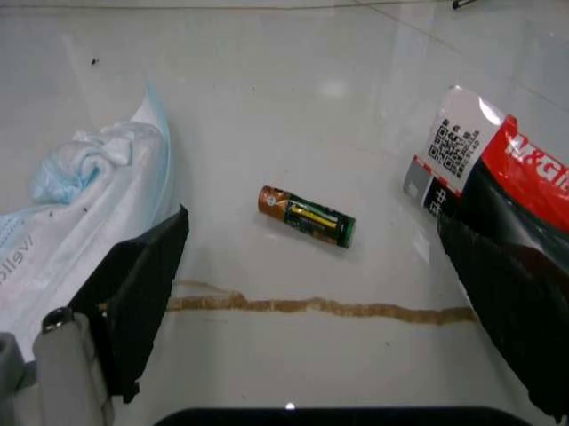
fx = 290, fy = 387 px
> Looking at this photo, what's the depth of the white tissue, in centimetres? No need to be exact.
~13 centimetres
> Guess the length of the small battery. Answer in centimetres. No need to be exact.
~4 centimetres
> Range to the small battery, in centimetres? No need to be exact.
~12 centimetres
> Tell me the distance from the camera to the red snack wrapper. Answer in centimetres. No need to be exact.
~9 centimetres
